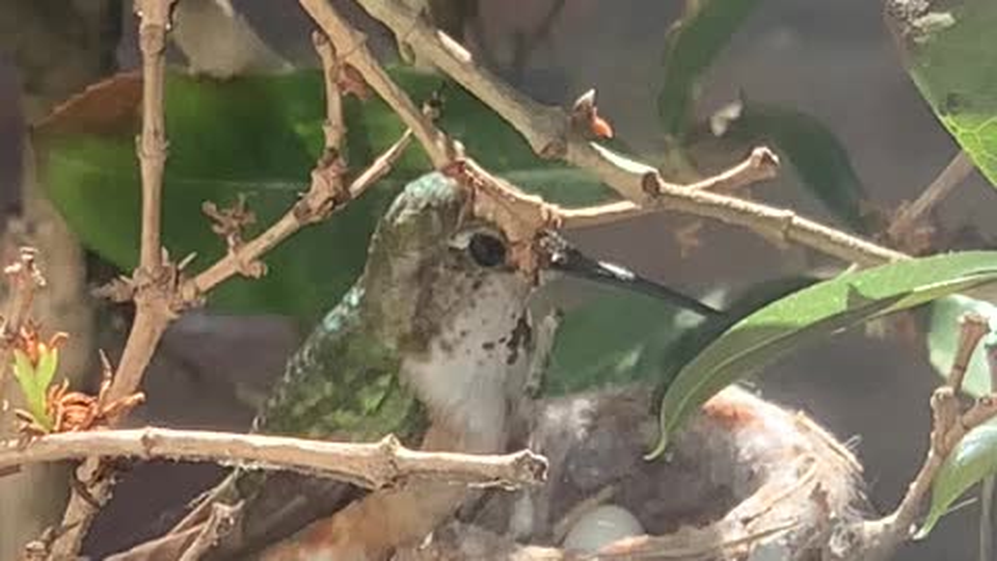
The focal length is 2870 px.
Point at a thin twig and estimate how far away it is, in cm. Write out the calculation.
Location: (295, 219)
Edge pixels: (181, 298), (410, 140)
Apparent span = √((410 - 181)² + (298 - 140)²) = 278 px
Real span ≈ 2.7 cm
Distance = focal length · real span / apparent span = 2870 · 2.7 / 278 = 27.9 cm
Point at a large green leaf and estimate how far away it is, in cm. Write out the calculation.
Location: (258, 169)
Edge pixels: (42, 173), (607, 190)
Apparent span = √((607 - 42)² + (190 - 173)²) = 565 px
Real span ≈ 6.4 cm
Distance = focal length · real span / apparent span = 2870 · 6.4 / 565 = 32.5 cm
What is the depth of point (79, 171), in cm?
31.9
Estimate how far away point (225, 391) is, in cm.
41.0
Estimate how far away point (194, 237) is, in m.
0.326
